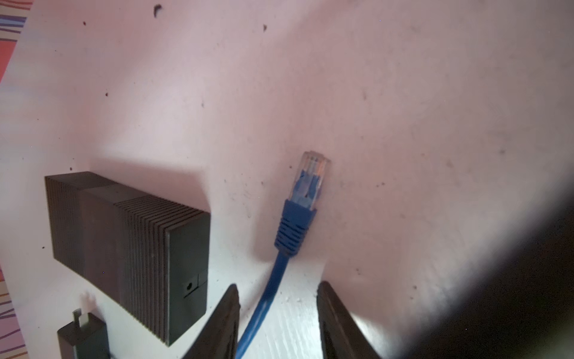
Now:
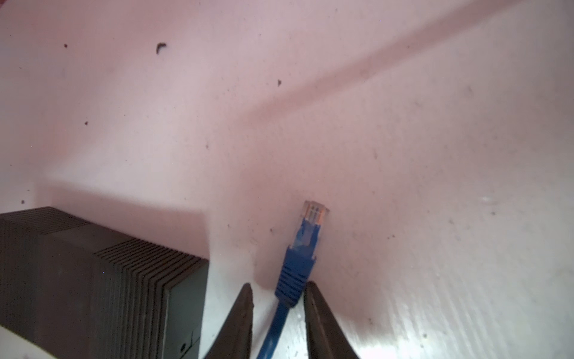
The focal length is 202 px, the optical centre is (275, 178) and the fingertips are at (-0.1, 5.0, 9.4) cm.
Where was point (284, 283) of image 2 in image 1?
[283, 234]
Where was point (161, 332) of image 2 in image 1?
[165, 269]
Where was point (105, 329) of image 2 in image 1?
[127, 267]
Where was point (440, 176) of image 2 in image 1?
[438, 113]
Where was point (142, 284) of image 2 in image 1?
[149, 228]
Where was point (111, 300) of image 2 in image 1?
[129, 242]
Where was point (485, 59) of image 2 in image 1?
out of view
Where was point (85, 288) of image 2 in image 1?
[111, 233]
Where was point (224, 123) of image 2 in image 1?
[216, 79]
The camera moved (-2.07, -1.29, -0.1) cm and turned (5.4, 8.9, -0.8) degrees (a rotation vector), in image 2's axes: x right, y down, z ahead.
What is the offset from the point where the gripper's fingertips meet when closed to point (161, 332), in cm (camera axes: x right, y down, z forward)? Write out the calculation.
In image 1: (165, 269)
Lens distortion: small
With the camera's turn undone = (165, 269) rotated by (-5.4, -8.9, 0.8) degrees = (111, 303)
Disparity in x = 111 - 161 = -50 px
Pixels from centre = 111 - 275 = -164 px
Depth = (focal length * move right - pixels from centre * move ahead) / disparity = (202 * (-2.07) - (-164) * (-0.1)) / (-50) = (-418.14 - 16.4) / (-50) = -434.54 / (-50) = 8.7 cm
Right of the camera: about -4.9 cm
Down from the camera: about 6.2 cm
Offset = (right, down, depth) - fingertips = (-4.9, 6.2, 8.7) - (-0.1, 5.0, 9.4) = (-4.8, 1.2, -0.7) cm
Between the fingers? maybe
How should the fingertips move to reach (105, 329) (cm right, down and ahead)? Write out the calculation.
In image 1: (127, 267)
Lens distortion: small
With the camera's turn undone = (127, 267) rotated by (-5.4, -8.9, 0.8) degrees = (60, 304)
Disparity in x = 60 - 105 = -45 px
Pixels from centre = 60 - 275 = -215 px
Depth = (focal length * move right - pixels from centre * move ahead) / disparity = (202 * (-2.07) - (-215) * (-0.1)) / (-45) = (-418.14 - 21.5) / (-45) = -439.64 / (-45) = 9.8 cm
Right of the camera: about -8.3 cm
Down from the camera: about 6.9 cm
Offset = (right, down, depth) - fingertips = (-8.3, 6.9, 9.8) - (-0.1, 5.0, 9.4) = (-8.2, 1.9, 0.4) cm
Between the fingers? no
